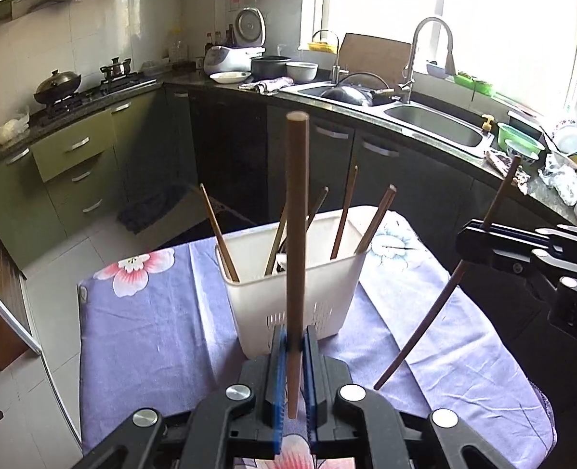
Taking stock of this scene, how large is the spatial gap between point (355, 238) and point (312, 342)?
8.36 inches

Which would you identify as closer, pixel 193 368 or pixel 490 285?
pixel 193 368

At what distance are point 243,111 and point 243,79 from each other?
0.729 ft

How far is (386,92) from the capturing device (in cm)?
111.0

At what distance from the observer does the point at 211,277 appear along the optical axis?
0.455m

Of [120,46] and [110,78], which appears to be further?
[120,46]

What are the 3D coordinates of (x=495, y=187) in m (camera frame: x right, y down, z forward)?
(0.559, -0.142, 0.658)

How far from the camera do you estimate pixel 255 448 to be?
0.061 meters

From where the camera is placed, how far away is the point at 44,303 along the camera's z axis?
3.922 feet

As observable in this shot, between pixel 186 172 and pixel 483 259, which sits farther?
pixel 186 172

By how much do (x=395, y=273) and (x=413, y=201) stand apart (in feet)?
1.617

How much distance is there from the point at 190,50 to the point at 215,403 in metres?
2.469

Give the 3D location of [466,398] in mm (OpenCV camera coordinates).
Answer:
(239, 213, 296)

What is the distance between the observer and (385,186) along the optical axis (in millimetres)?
931

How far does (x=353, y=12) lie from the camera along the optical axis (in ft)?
4.223

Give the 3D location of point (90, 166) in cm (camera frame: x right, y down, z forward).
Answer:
(-114.1, -41.9, 140.7)

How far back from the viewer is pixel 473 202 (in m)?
0.733

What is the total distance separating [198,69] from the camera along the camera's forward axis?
173.4 centimetres

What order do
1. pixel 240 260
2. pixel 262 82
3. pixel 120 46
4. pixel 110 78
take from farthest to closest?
pixel 120 46, pixel 110 78, pixel 262 82, pixel 240 260

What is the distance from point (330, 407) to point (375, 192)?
0.961 m

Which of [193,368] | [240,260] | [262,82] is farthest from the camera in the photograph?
[262,82]

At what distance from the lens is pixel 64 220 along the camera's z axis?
141.7 cm

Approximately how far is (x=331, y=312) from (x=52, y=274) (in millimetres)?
1804
